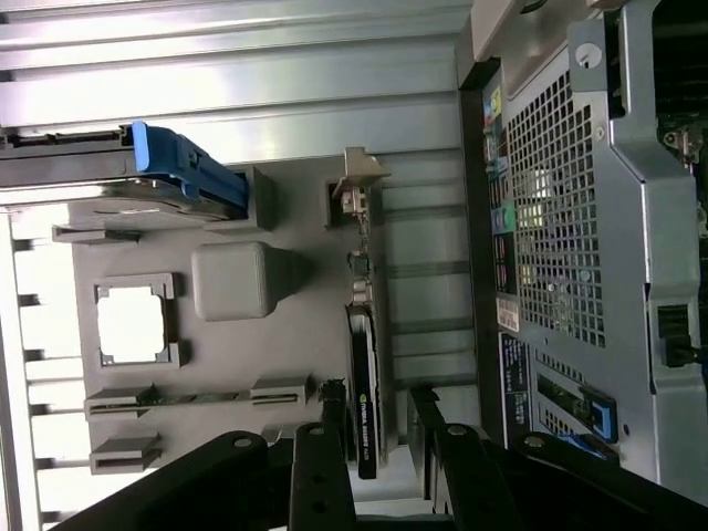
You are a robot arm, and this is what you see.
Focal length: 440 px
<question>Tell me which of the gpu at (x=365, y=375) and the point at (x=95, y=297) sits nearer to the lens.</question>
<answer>the gpu at (x=365, y=375)</answer>
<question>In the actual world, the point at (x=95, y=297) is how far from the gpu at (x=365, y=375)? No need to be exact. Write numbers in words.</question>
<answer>one hundred ninety-five millimetres</answer>
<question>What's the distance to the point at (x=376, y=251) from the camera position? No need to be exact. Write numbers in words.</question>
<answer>three hundred two millimetres</answer>
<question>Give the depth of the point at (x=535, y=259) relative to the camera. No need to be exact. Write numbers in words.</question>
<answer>two hundred twenty-two millimetres</answer>
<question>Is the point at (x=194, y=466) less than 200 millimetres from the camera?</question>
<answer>yes</answer>
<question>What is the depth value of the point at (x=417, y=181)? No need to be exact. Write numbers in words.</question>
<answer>three hundred three millimetres</answer>
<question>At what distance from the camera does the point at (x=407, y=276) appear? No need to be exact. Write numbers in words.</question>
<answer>three hundred six millimetres</answer>
